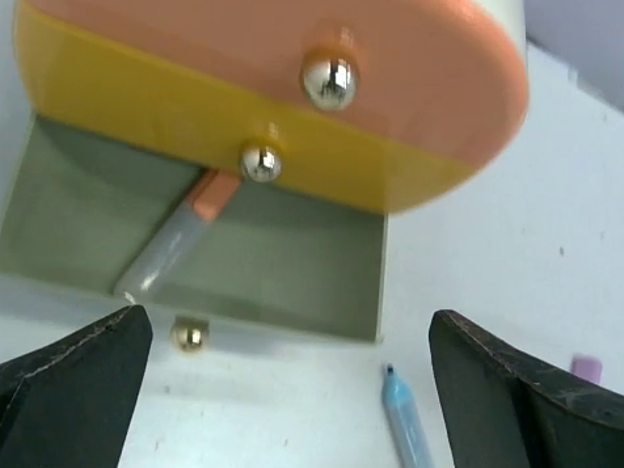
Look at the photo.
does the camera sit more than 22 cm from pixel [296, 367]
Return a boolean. true
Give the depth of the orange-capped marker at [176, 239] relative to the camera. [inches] 13
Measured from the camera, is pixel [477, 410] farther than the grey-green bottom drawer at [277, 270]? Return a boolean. false
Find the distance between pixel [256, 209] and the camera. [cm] 38
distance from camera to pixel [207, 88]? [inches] 9
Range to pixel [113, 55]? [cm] 20
